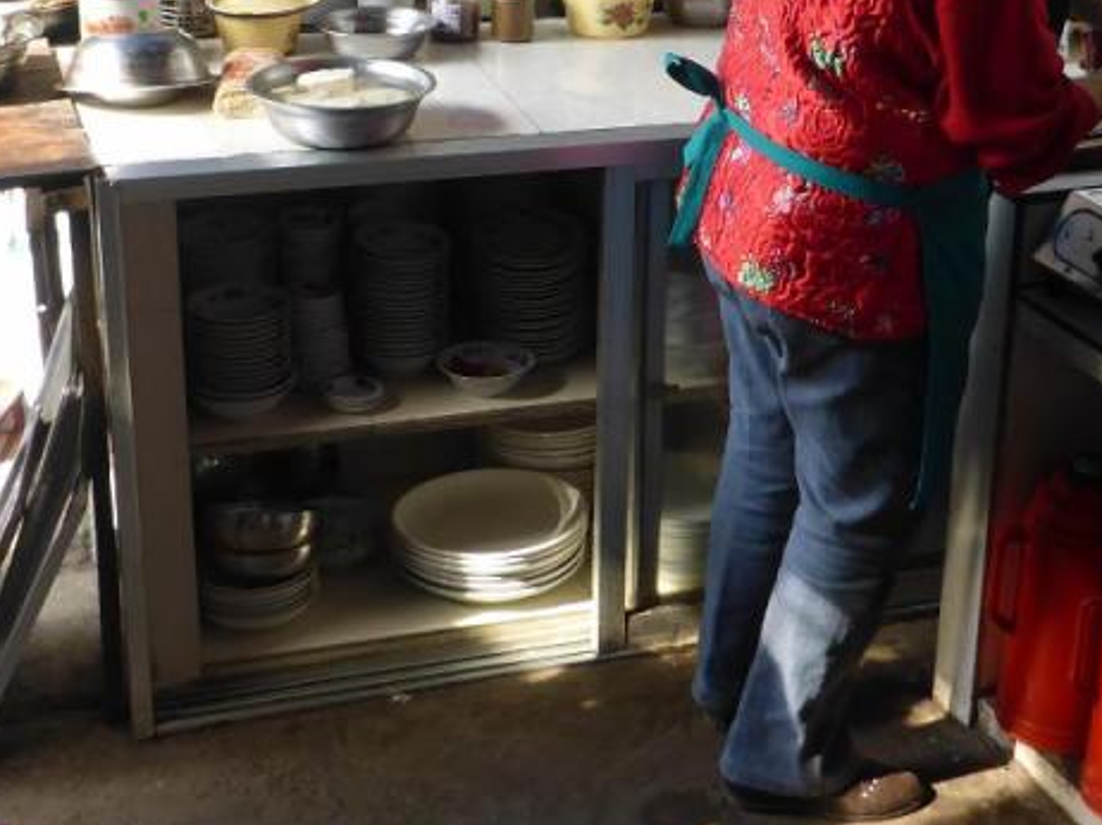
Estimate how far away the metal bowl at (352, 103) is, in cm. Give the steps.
Edges: (249, 82), (430, 92)
Real size ≈ 24.2 cm
Size in pixels = √((430 - 249)² + (92 - 82)²) = 181 px
Focal length ≈ 1980 px
Distance from the camera = focal length · real size / size in pixels = 1980 · 24.2 / 181 = 264.7 cm
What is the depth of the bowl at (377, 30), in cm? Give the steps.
Edges: (322, 31), (431, 34)
Real size ≈ 16.8 cm
Size in pixels = √((431 - 322)² + (34 - 31)²) = 109 px
Distance from the camera = focal length · real size / size in pixels = 1980 · 16.8 / 109 = 305.2 cm
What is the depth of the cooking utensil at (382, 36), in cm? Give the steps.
Edges: (321, 31), (431, 34)
Real size ≈ 17.0 cm
Size in pixels = √((431 - 321)² + (34 - 31)²) = 110 px
Distance from the camera = focal length · real size / size in pixels = 1980 · 17.0 / 110 = 306.0 cm
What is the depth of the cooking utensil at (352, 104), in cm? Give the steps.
Edges: (249, 85), (433, 85)
Real size ≈ 24.7 cm
Size in pixels = 433 - 249 = 184 px
Distance from the camera = focal length · real size / size in pixels = 1980 · 24.7 / 184 = 265.8 cm
